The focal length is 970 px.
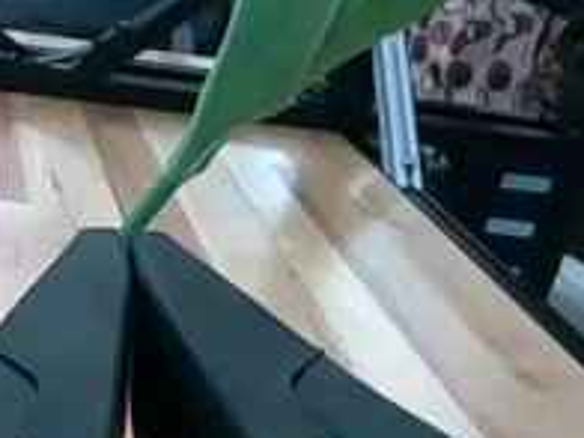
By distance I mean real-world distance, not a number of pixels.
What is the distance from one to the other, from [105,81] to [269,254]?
0.259 m

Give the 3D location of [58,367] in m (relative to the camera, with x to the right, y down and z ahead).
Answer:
(-0.017, 0.011, 0.070)

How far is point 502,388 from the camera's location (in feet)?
1.764

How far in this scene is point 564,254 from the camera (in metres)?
0.979

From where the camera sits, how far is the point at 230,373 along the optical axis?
7.4cm

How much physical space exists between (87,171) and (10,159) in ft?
0.176

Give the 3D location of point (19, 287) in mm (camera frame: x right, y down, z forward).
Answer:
(-141, 37, 493)

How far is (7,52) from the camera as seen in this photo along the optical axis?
0.757 m

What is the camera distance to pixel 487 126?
920mm

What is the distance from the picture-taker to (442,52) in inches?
149.02

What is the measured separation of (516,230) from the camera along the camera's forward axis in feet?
3.131

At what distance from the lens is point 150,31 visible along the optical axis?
786 millimetres

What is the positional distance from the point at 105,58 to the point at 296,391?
2.430ft

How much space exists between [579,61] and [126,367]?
910 millimetres

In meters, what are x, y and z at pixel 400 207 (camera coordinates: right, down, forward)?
(0.073, -0.011, 0.742)

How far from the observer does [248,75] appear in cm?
16.8
